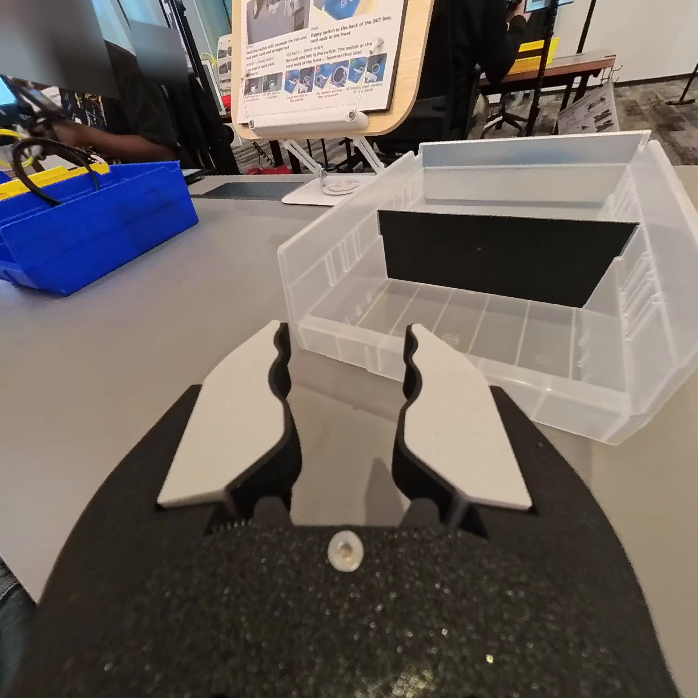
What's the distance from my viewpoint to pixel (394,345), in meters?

0.185 meters.

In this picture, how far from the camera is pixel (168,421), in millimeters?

Pixel (168,421) sits about 77 millimeters away.

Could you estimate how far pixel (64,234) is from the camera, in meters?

0.397 meters, roughly.

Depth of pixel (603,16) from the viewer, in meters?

It's roughly 3.729 meters from the lens.

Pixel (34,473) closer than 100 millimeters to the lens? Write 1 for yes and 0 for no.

0

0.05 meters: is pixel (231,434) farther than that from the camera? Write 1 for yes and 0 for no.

1

